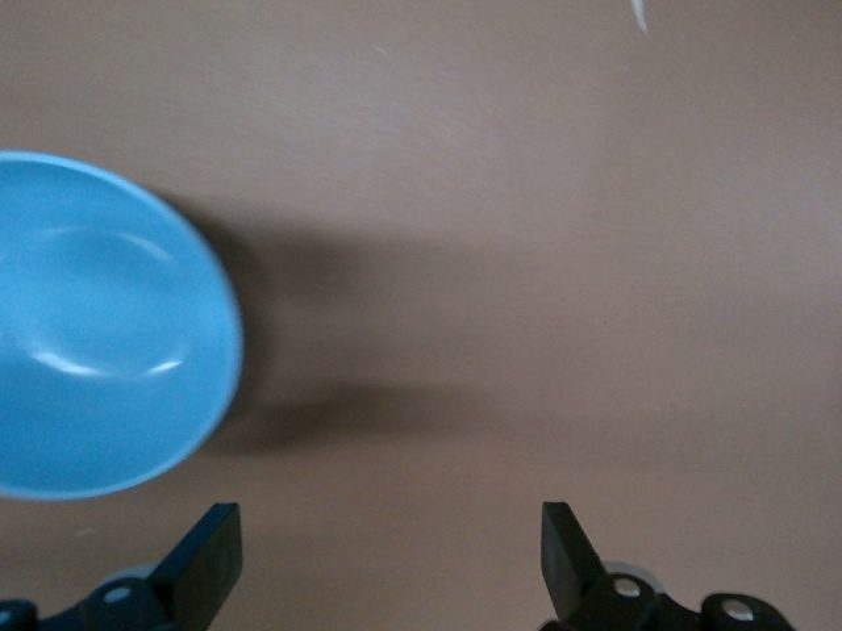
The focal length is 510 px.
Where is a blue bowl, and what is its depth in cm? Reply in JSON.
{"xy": [94, 329], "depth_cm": 22.3}
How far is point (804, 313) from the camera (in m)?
0.311
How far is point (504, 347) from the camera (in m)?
0.278
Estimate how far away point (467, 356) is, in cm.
27.5
